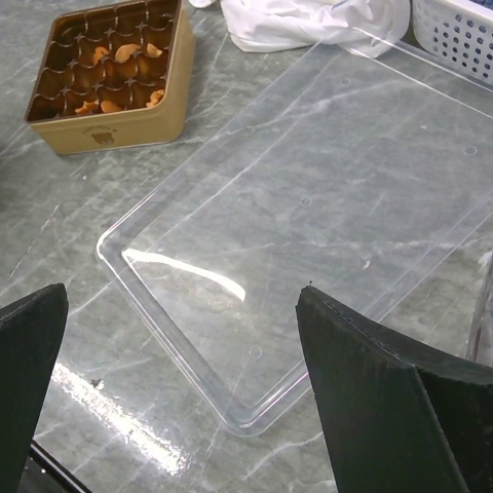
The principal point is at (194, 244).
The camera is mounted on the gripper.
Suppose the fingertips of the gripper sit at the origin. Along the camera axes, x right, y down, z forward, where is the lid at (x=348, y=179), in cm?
(15.4, -8.1, 23.5)
